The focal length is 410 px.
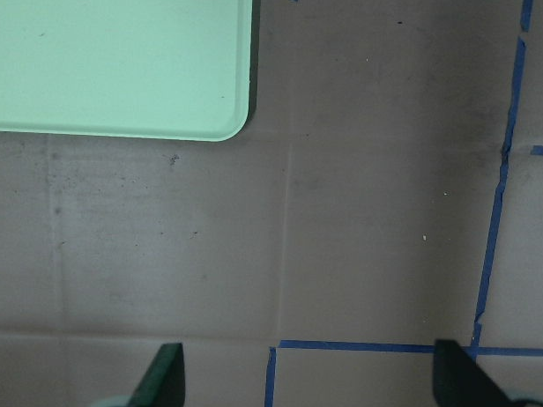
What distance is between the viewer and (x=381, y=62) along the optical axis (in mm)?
416

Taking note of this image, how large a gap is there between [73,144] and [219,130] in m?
0.152

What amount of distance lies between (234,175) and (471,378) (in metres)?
0.342

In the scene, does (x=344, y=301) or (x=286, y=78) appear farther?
(x=344, y=301)

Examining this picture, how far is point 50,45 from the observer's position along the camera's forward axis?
0.405 metres

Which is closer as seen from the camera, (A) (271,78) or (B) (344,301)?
(A) (271,78)

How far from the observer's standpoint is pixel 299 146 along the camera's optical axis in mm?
430

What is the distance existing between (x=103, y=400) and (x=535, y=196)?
545 mm

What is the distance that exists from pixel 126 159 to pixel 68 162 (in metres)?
0.061

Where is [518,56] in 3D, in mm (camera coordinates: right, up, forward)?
(254, 151, 416)

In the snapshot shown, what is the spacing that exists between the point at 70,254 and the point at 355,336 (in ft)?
1.091

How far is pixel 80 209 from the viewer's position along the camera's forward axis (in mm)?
438

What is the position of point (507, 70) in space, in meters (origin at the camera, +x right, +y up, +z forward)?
(0.243, 0.138, 0.419)

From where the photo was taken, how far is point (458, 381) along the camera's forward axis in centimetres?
12.4

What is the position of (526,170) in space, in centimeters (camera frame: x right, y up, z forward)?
(27.6, 3.6, 43.8)

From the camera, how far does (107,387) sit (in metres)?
0.479

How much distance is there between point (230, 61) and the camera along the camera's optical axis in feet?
1.356

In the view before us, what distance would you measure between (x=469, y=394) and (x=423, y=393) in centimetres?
42.9

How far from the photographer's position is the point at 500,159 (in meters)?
0.436

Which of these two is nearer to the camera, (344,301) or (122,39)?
(122,39)

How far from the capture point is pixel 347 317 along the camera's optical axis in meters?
0.468
